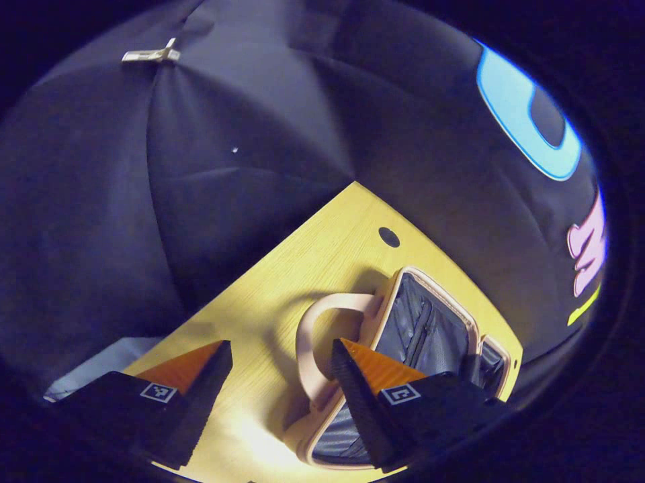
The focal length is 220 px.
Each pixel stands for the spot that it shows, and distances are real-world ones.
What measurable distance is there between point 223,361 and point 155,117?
36.3cm

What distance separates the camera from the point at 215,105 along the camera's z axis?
256 millimetres

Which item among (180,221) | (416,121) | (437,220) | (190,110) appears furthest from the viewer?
(437,220)

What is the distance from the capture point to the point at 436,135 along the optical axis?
30.9 cm

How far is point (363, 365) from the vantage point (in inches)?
3.99

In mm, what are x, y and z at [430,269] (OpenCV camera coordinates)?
(248, 69, 442)

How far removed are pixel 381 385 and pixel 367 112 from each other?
0.444 metres

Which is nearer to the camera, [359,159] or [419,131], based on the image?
[419,131]

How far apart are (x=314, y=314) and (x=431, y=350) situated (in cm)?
21.2

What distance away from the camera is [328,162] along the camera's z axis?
455 millimetres

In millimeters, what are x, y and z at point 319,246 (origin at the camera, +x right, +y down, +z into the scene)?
(-4, 9, 340)

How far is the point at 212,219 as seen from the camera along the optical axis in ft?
1.376

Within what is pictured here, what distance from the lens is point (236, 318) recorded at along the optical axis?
0.211 m

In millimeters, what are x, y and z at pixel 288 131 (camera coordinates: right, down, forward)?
(-56, -244, 366)

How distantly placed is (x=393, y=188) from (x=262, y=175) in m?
0.296

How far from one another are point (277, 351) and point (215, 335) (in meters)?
0.072

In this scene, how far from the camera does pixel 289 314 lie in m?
0.246

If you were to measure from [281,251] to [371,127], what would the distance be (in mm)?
322

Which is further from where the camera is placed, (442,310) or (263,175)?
(263,175)

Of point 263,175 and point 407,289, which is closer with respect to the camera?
point 407,289

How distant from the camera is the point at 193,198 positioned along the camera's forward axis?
14.45 inches

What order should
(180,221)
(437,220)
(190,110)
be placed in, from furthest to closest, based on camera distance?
1. (437,220)
2. (180,221)
3. (190,110)

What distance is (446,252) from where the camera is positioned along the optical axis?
1.697 feet
